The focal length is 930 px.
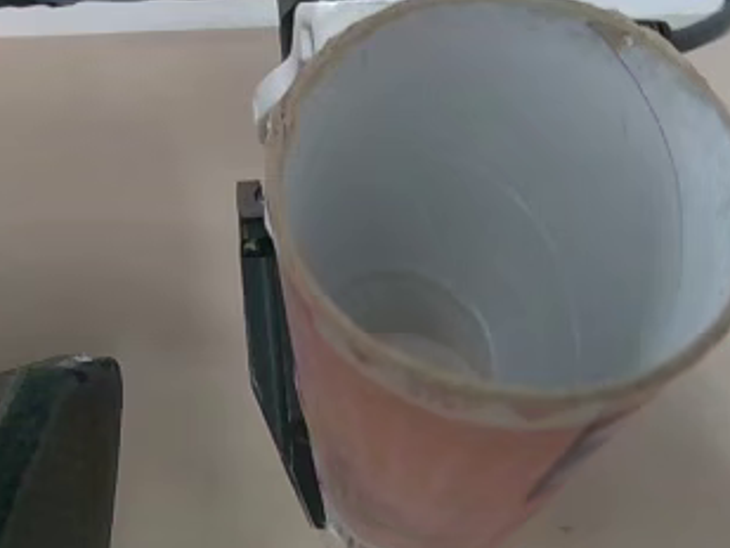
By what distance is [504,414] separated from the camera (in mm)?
113

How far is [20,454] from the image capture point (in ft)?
0.228

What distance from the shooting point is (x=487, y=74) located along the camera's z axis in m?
0.138

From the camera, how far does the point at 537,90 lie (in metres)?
0.138

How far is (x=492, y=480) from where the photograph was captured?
0.467ft

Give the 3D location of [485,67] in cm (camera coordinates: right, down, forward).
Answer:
(1.8, -3.0, 13.7)

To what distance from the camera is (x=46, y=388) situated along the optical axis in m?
0.078

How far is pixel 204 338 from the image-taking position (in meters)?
0.318

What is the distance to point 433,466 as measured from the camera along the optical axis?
0.141m

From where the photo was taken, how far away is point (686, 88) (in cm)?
12.5

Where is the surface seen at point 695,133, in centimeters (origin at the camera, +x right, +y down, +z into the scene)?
(4.4, -1.9, 12.5)

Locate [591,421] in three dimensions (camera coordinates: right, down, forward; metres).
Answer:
(0.029, 0.019, 0.118)
